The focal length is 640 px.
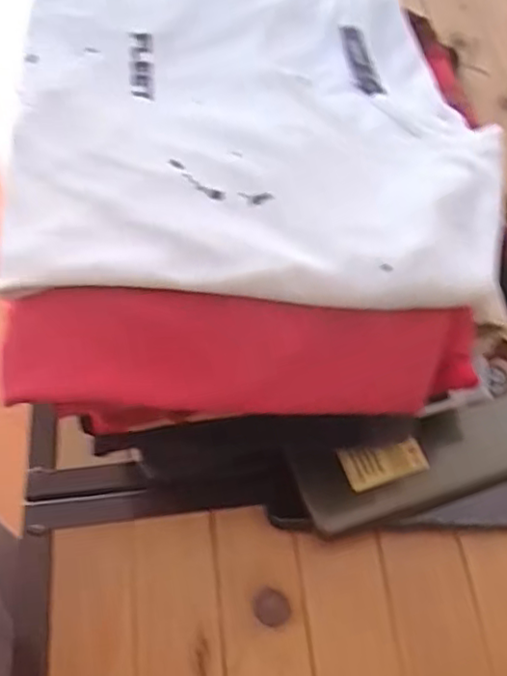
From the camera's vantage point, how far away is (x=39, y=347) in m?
0.290

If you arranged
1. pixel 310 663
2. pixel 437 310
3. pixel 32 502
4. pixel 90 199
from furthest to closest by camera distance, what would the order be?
pixel 32 502
pixel 310 663
pixel 90 199
pixel 437 310

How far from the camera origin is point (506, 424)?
399 millimetres

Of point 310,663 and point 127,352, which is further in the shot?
point 310,663

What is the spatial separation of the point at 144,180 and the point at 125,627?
247 millimetres

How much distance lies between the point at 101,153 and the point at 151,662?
0.276 m

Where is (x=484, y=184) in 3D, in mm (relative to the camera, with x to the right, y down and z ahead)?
(110, -73, 303)

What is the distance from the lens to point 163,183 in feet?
1.040

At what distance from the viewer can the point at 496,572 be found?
364 mm

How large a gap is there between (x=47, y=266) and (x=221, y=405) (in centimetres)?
10.1

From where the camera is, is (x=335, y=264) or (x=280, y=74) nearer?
(x=335, y=264)

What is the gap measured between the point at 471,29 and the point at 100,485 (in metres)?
0.548

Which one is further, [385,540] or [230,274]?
[385,540]

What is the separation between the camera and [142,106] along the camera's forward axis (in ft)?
1.186

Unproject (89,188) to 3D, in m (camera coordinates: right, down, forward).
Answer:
(-0.081, -0.073, 0.320)

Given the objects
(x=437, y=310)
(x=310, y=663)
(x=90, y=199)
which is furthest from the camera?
(x=310, y=663)

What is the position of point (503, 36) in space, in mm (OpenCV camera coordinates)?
(247, -297, 631)

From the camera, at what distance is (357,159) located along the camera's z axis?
33.6 centimetres

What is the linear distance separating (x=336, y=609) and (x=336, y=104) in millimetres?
289

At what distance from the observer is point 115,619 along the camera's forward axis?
1.195 ft

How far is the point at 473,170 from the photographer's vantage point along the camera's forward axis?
30.9 cm

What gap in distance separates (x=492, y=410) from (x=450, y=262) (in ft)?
0.510

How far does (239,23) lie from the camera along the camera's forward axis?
0.414 metres
